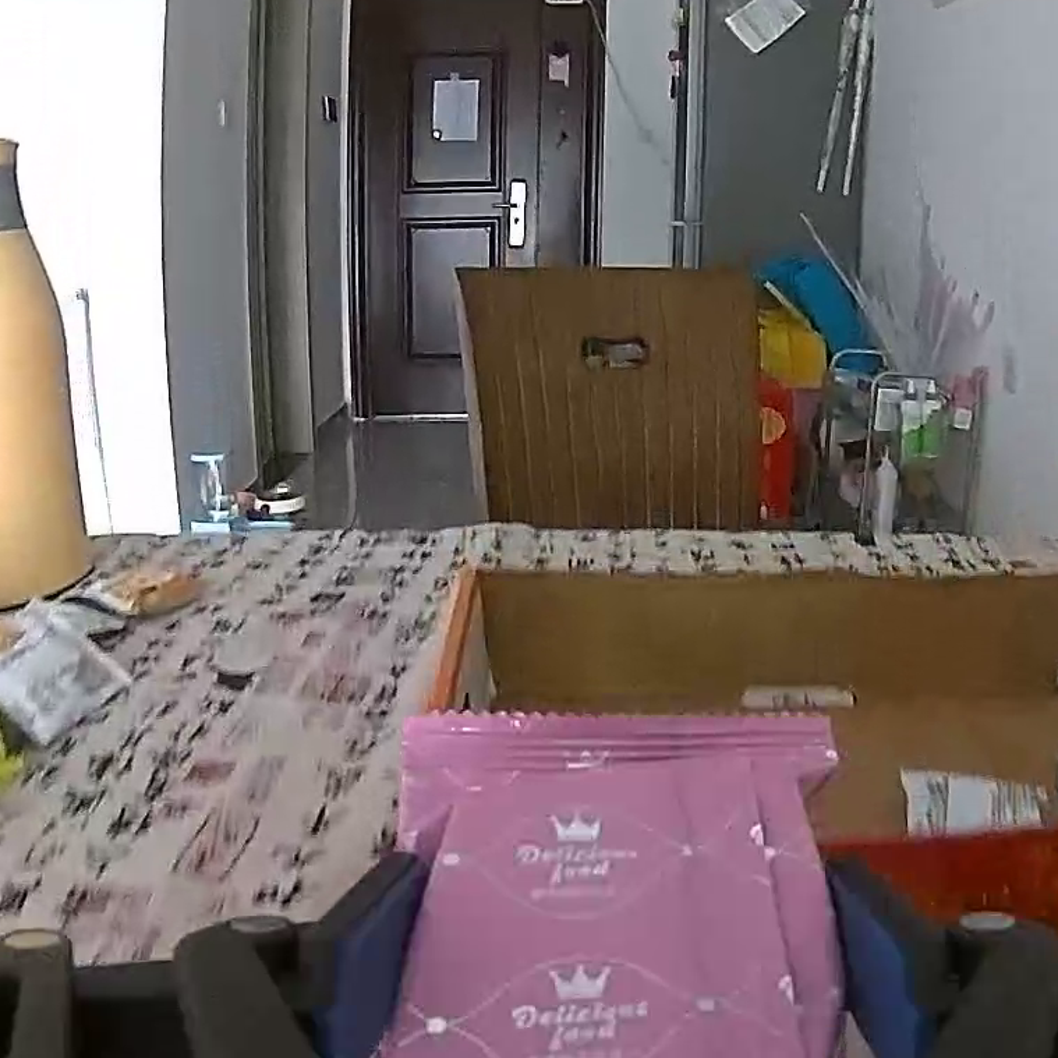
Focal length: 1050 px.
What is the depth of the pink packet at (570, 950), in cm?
13.2
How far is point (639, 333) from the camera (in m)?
1.28
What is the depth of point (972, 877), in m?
0.29
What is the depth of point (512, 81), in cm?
432.1
